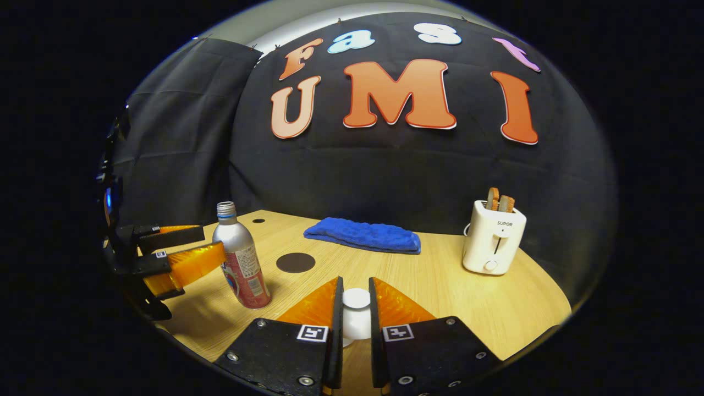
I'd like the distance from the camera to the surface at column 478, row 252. 29.3cm.
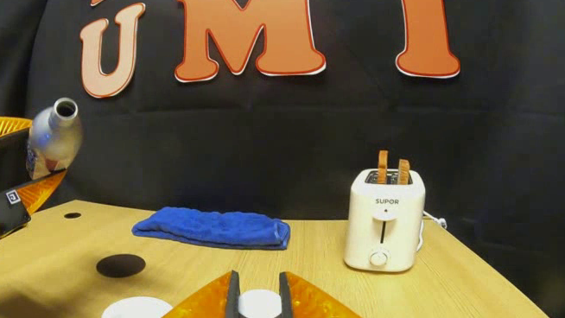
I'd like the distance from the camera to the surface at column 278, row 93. 58.9cm.
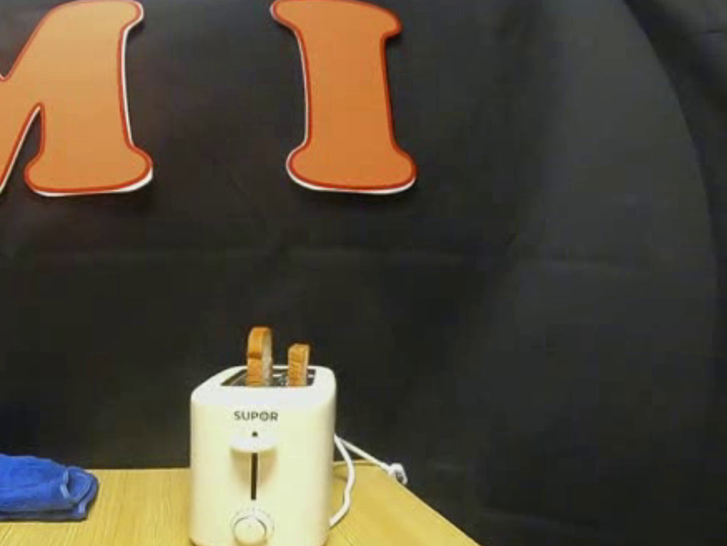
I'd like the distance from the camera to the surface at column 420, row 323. 63.2cm.
